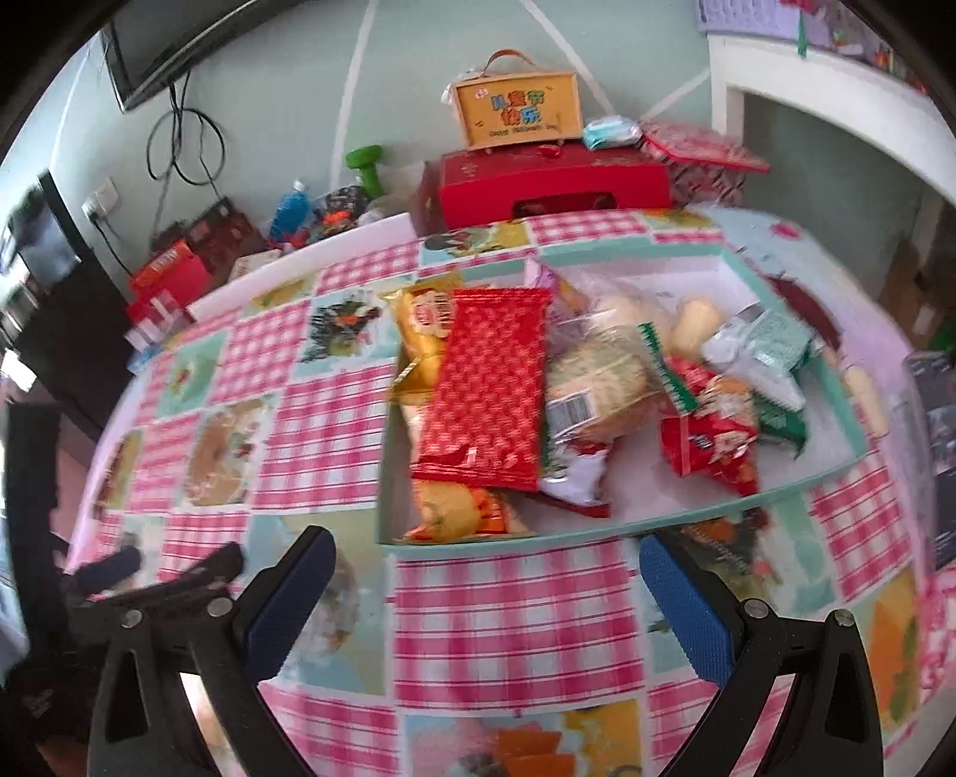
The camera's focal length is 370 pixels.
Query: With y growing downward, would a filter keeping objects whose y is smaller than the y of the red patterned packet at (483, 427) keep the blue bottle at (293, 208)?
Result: Yes
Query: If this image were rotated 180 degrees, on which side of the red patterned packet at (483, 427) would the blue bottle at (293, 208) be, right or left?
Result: Right
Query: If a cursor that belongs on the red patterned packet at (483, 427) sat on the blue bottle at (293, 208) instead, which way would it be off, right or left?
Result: Left
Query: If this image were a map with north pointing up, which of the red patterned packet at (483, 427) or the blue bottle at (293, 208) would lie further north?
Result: The blue bottle
